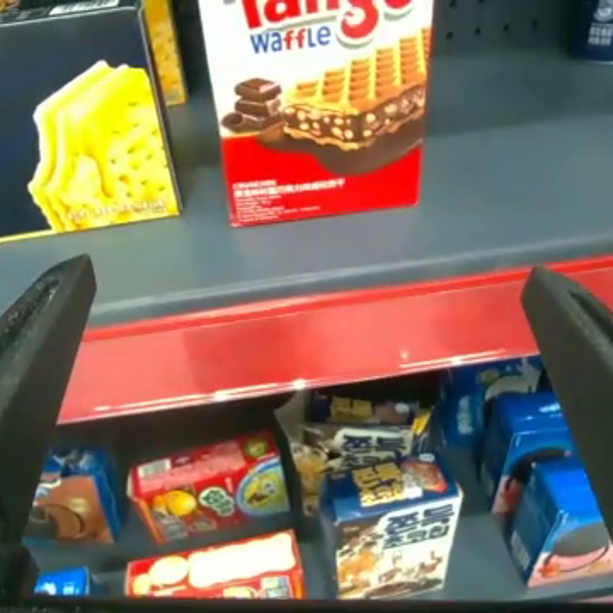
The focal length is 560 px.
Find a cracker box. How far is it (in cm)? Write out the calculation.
Position in the image: (319, 62)
Edge pixels: (218, 113), (426, 113)
Size in the image = 426 - 218 = 208 px
Actual size: about 9.8 cm
Depth = focal length * actual size / size in the image = 560 * 9.8 / 208 = 26.4 cm
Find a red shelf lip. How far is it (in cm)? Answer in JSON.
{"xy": [276, 346], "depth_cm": 25.1}
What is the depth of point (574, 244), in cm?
26.0
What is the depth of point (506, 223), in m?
0.277
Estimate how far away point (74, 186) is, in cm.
29.4
